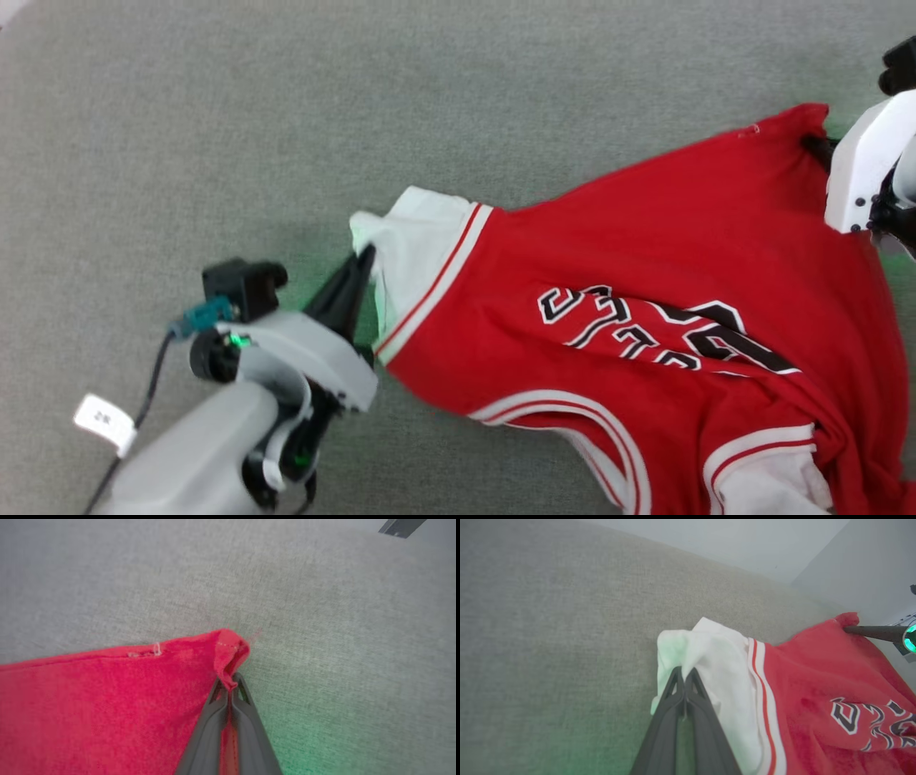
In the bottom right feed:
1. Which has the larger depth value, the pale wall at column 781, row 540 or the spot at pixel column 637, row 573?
the pale wall at column 781, row 540
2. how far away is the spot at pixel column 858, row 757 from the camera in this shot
0.139 m
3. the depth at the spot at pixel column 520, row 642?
0.108 m
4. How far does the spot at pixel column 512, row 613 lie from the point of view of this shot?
0.116 m
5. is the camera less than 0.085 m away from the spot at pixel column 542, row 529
no
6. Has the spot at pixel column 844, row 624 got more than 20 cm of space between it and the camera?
yes
